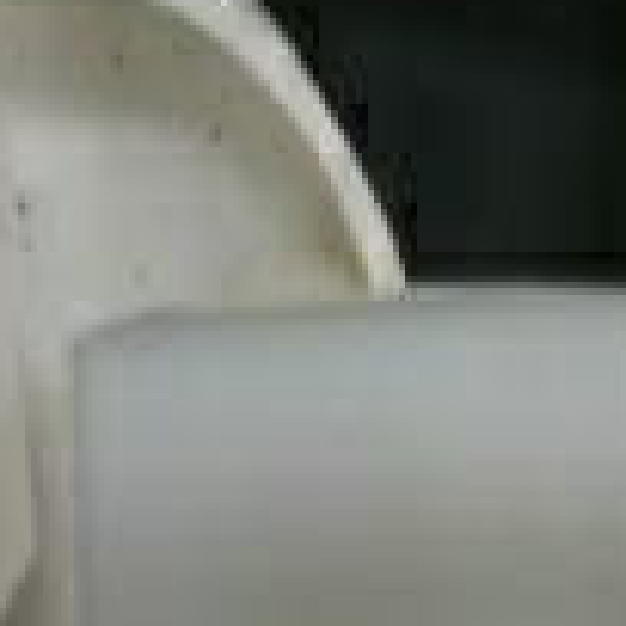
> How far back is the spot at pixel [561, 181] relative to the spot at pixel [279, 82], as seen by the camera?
Approximately 2.1 cm
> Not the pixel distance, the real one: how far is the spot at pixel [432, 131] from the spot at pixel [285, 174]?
Approximately 2.5 cm
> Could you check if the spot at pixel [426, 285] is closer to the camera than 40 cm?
Yep
